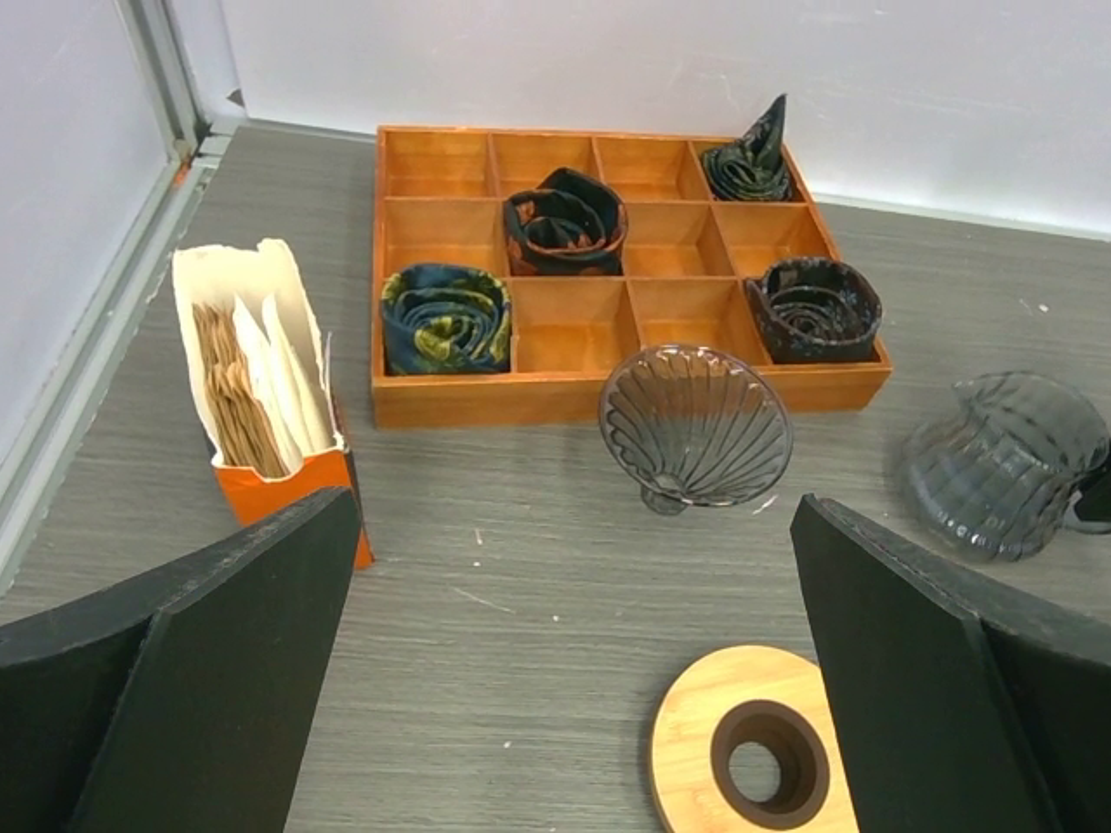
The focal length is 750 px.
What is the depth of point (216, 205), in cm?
57.9
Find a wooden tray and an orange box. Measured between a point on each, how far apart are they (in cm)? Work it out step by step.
Wooden tray: at (703, 243), depth ~ 60.5 cm
Orange box: at (223, 276), depth ~ 37.9 cm
Offset across the image ~ 28.9 cm
Depth offset = 60.5 - 37.9 = 22.6 cm
Total distance = sqrt(offset across the image**2 + depth offset**2) = sqrt(28.9**2 + 22.6**2) = 36.7 cm
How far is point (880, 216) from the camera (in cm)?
69.0
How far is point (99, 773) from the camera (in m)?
0.07
